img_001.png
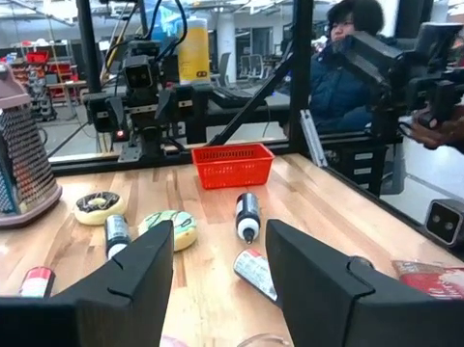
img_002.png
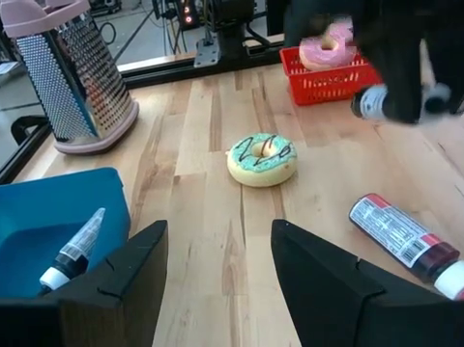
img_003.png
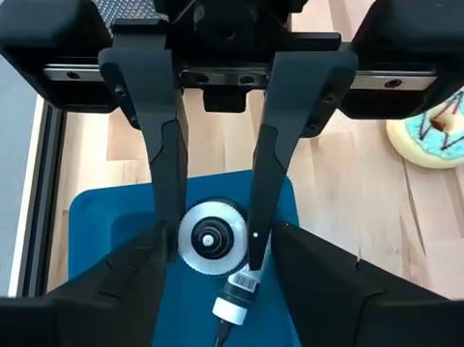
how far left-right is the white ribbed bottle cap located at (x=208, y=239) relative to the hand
0.5 cm to the left, roughly.
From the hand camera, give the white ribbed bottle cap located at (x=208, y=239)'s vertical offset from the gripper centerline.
Looks like 0.5 cm down.
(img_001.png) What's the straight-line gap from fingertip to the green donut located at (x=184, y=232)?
31.2 cm from the fingertips.
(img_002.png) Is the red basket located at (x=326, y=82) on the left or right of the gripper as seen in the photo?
I'm going with right.
